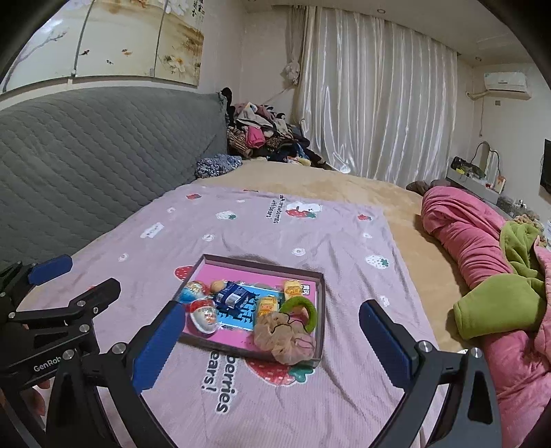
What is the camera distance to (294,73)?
1.95 metres

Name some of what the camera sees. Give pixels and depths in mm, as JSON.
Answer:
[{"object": "beige scrunchie", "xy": [283, 339], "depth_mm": 300}, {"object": "shallow dark box", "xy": [322, 310], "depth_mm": 411}, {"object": "blue snack packet", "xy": [232, 297], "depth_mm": 414}]

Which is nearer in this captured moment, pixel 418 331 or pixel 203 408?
pixel 203 408

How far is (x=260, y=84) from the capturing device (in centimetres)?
214.0

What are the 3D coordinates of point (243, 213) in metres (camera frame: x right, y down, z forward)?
(-0.109, -0.099, 0.766)

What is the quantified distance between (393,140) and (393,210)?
1816 millimetres

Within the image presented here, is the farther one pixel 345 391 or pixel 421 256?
pixel 421 256

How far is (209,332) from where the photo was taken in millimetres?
346

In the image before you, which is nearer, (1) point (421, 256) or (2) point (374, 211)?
(1) point (421, 256)

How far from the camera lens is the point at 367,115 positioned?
79.23 inches

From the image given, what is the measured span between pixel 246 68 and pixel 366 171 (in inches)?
81.44

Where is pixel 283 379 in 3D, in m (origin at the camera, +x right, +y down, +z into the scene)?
(0.017, 0.230, 0.296)

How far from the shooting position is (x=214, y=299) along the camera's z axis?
418 mm

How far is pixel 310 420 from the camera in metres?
0.23

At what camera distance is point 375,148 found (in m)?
2.21

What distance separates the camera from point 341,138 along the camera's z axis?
2.19m

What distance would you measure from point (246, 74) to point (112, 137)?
230.5 centimetres

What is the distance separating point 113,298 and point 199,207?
0.70m
